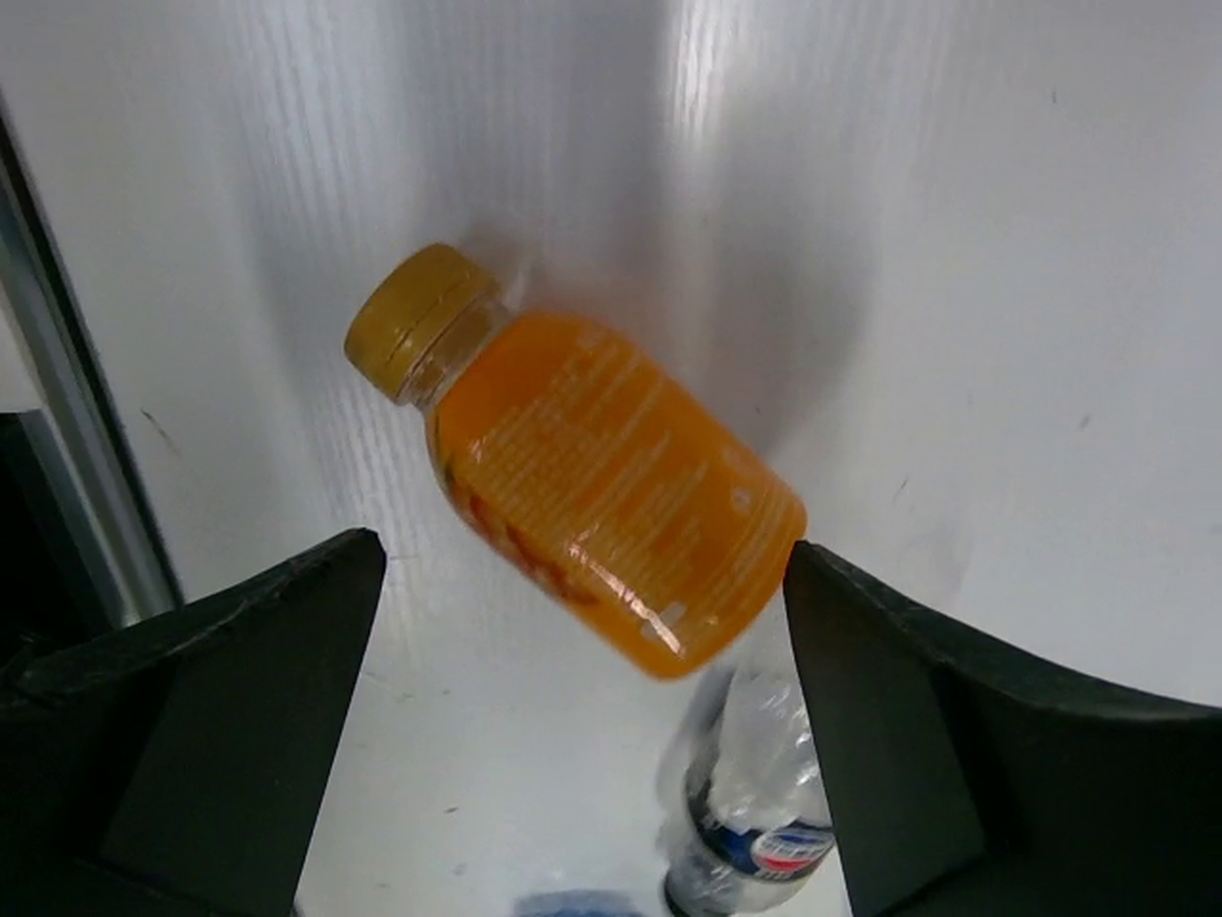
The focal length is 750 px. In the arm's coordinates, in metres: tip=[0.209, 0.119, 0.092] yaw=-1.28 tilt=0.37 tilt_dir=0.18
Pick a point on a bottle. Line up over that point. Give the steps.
Bottle: pixel (575, 457)
Going straight down, the gripper lands at: (580, 498)
Error right in the picture ≈ -0.001 m
Error up in the picture ≈ 0.009 m
Picture right, in the arm's axes = (cos(yaw), sin(yaw)) = (cos(-1.28), sin(-1.28)) = (0.287, -0.958)
Picture up, in the arm's axes = (-sin(yaw), cos(yaw)) = (0.958, 0.287)
Move = error right × picture right + error up × picture up = -0.001 × (0.287, -0.958) + 0.009 × (0.958, 0.287) = (0.008, 0.004) m
Goal = tip + move = (0.209, 0.119) + (0.008, 0.004) = (0.217, 0.123) m
Length of the move = √(0.008² + 0.004²) = 0.009 m
Lined up to begin with (within 0.02 m)? 0.009 < 0.02, so yes
